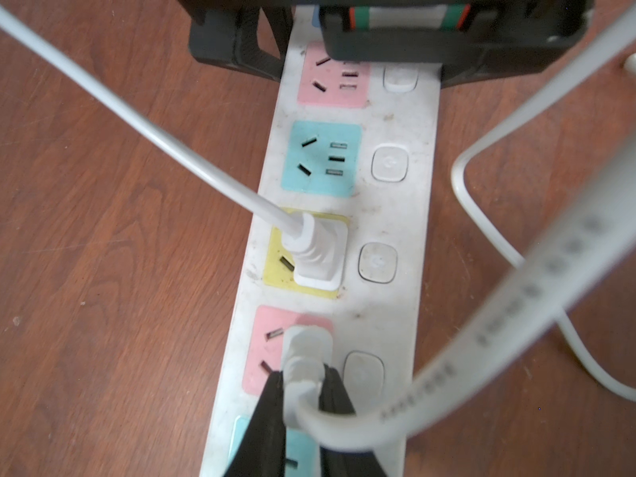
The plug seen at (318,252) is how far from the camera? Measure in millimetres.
Around 91mm.
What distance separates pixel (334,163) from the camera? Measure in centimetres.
I'd say 12.1cm.
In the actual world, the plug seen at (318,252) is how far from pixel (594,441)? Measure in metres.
0.146m
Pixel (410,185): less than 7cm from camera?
no
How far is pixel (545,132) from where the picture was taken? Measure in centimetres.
Close to 14.7cm.
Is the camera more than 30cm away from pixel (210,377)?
no
